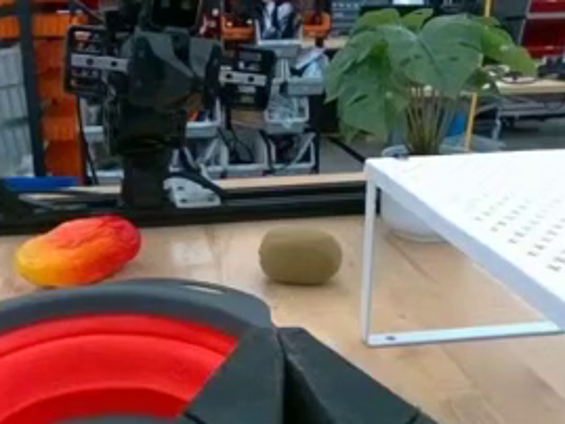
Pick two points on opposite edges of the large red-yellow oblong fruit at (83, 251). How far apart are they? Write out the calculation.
Physical size: about 11.5 cm
Opposite edges: (15, 265), (139, 240)
Size in pixels = sqrt((139 - 15)^2 + (265 - 240)^2) = 126 px
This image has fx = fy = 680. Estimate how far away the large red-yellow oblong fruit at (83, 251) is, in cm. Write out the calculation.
Depth = focal length * physical size / size in pixels = 680 * 11.5 / 126 = 62.1 cm
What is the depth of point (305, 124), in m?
2.403
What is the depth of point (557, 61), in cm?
271.8
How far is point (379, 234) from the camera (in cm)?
71.9
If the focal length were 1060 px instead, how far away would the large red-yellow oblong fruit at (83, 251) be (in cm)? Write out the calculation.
Depth = focal length * physical size / size in pixels = 1060 * 11.5 / 126 = 96.7 cm
